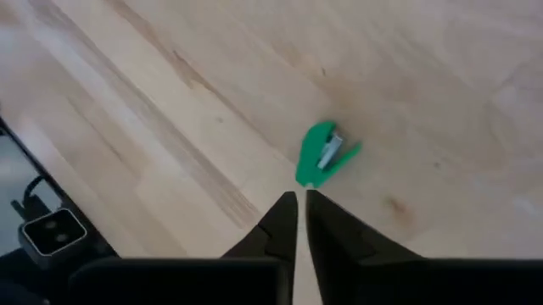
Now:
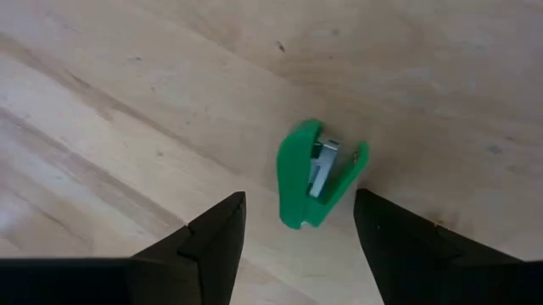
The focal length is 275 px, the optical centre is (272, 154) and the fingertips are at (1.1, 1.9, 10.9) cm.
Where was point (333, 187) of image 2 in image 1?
[332, 165]
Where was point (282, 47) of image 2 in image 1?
[324, 72]
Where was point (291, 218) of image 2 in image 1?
[302, 179]
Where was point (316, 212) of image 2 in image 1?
[319, 178]
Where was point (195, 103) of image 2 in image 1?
[255, 91]
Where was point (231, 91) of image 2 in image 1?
[284, 89]
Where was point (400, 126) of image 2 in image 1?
[383, 136]
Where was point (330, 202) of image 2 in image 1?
[329, 173]
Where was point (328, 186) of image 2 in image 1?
[330, 163]
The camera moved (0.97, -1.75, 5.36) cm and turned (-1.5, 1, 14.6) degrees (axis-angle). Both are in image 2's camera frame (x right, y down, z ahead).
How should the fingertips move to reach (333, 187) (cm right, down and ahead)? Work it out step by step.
Match in image 1: (332, 165)
Lens distortion: small
With the camera's turn undone = (332, 165) rotated by (1.5, -1, -14.6) degrees = (327, 143)
Disparity in y = 143 - 187 = -44 px
Pixels from centre = 143 - 154 = -11 px
Depth = (focal length * move down - pixels from centre * move ahead) / disparity = (275 * (-1.75) - (-11) * 5.36) / (-44) = (-481.25 - (-58.96)) / (-44) = -422.29 / (-44) = 9.6 cm
Right of the camera = (x - centre x) * depth / focal length = (333 - 272) * 9.6 / 275 = 2.1 cm
Down from the camera = (y - centre y) * depth / focal length = (187 - 154) * 9.6 / 275 = 1.2 cm
From the fingertips = (right, down, depth) - fingertips = (2.1, 1.2, 9.6) - (1.1, 1.9, 10.9) = (1.0, -0.7, -1.3) cm
Between the fingers? maybe
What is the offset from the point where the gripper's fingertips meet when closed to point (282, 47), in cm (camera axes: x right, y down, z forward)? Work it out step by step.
Match in image 1: (324, 72)
Lens distortion: small
With the camera's turn undone = (324, 72) rotated by (1.5, -1, -14.6) degrees = (296, 54)
Disparity in x = 296 - 282 = 14 px
Pixels from centre = 296 - 272 = 24 px
Depth = (focal length * move right - pixels from centre * move ahead) / disparity = (275 * 0.97 - 24 * 5.36) / 14 = (266.75 - 128.64) / 14 = 138.11 / 14 = 9.9 cm
Right of the camera = (x - centre x) * depth / focal length = (282 - 272) * 9.9 / 275 = 0.4 cm
Down from the camera = (y - centre y) * depth / focal length = (47 - 154) * 9.9 / 275 = -3.9 cm
From the fingertips = (right, down, depth) - fingertips = (0.4, -3.9, 9.9) - (1.1, 1.9, 10.9) = (-0.7, -5.8, -1.0) cm
Between the fingers? no
